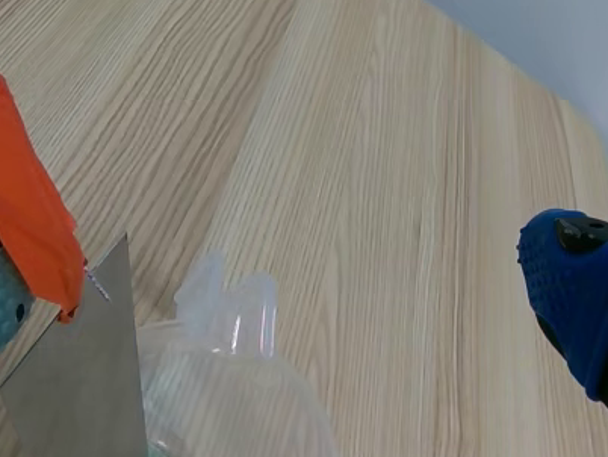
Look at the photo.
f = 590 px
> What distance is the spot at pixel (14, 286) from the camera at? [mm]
102
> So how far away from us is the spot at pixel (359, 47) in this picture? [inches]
19.7
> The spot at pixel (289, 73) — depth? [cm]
43.3
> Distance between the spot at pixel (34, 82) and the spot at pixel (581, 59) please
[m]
0.584
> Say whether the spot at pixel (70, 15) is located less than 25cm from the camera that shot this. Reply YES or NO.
NO.
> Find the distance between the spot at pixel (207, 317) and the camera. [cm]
29.6
